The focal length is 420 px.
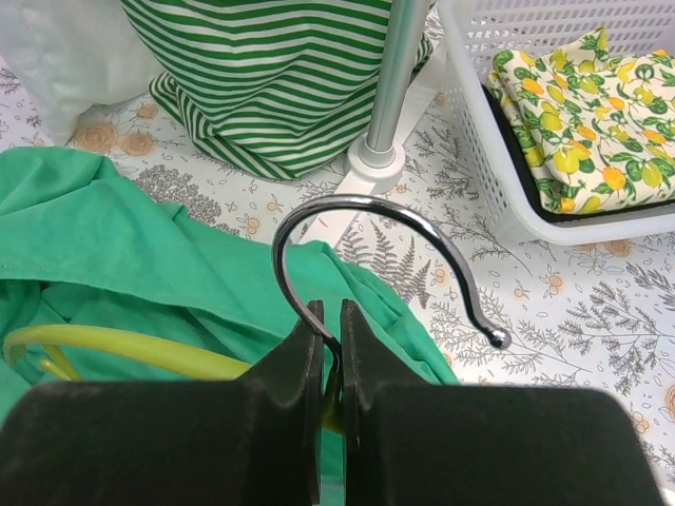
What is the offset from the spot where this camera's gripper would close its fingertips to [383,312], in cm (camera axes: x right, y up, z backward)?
(4.1, -2.8, -20.8)

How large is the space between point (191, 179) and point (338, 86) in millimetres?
166

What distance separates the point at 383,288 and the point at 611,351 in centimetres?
22.5

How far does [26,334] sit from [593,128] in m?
0.471

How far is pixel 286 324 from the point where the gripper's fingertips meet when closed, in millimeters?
140

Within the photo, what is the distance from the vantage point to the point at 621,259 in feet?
1.379

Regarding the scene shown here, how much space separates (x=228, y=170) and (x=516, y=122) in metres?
0.284

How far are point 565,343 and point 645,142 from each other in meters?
0.207

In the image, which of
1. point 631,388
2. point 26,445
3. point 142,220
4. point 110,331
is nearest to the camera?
point 26,445

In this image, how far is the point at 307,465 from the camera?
0.208 feet

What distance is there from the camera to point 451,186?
1.400 feet

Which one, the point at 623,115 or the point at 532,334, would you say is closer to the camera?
the point at 532,334

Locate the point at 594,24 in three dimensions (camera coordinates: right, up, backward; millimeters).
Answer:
(276, 250, -440)

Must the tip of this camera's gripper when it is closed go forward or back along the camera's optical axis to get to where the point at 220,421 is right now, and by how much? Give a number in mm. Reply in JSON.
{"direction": "back", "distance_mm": 117}

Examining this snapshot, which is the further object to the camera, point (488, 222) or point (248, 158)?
point (488, 222)

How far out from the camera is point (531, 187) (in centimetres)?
39.2

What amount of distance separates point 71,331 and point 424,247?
30.1cm

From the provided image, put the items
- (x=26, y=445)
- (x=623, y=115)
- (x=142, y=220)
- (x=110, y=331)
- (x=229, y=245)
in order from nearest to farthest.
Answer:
1. (x=26, y=445)
2. (x=110, y=331)
3. (x=142, y=220)
4. (x=229, y=245)
5. (x=623, y=115)

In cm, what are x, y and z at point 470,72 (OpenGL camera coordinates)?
(11.0, 15.4, -34.0)

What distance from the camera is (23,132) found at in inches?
15.52

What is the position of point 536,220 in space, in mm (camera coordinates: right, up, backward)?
(145, 27, -300)

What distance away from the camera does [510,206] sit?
0.337m

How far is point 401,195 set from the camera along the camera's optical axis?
1.365ft

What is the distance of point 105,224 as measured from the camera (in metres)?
0.287

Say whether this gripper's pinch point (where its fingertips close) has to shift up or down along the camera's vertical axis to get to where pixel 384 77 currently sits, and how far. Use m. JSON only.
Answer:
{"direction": "up", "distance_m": 0.152}

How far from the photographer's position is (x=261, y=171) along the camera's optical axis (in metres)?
0.395

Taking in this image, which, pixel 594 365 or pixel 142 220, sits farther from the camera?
pixel 594 365
